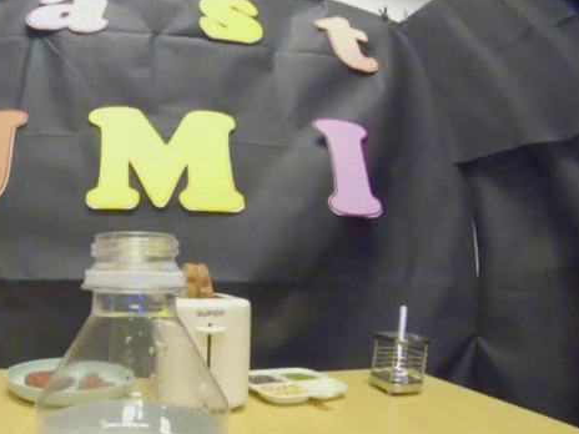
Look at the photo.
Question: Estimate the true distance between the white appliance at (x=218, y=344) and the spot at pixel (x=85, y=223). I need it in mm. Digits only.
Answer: 457

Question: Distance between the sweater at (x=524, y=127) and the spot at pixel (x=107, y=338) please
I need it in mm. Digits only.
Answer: No sweater in this image

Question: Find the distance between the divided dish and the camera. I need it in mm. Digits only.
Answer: 583

